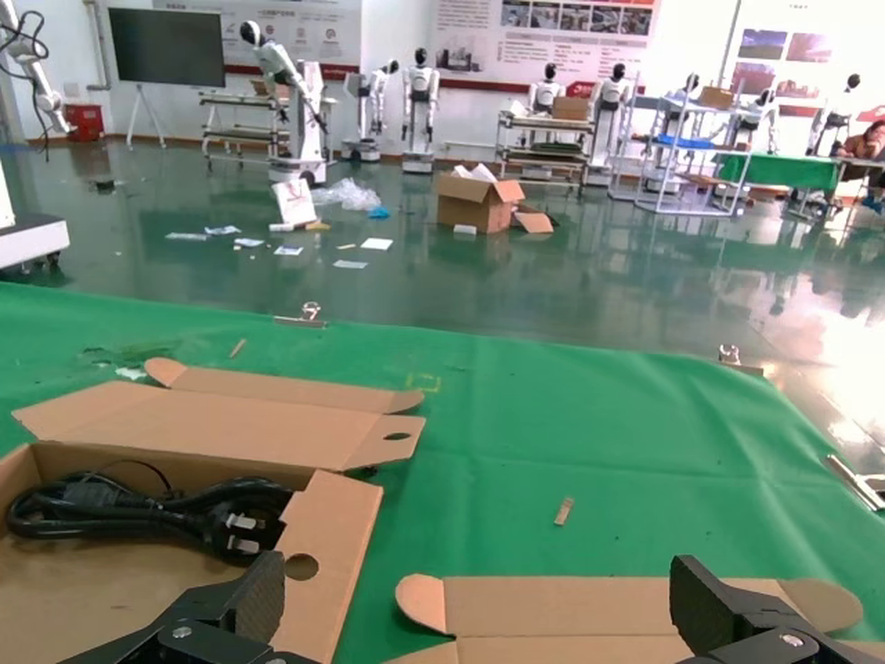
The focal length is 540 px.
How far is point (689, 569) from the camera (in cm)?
13.1
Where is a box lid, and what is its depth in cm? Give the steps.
Position in the image: (259, 428)
Endpoints: (59, 397), (419, 435)
Size in pixels = √((419 - 59)² + (435 - 397)²) = 362 px
Actual size ≈ 32.0 cm
Depth = focal length · actual size / size in pixels = 540 · 32.0 / 362 = 47.7 cm
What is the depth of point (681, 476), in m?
0.501
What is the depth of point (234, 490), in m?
0.385
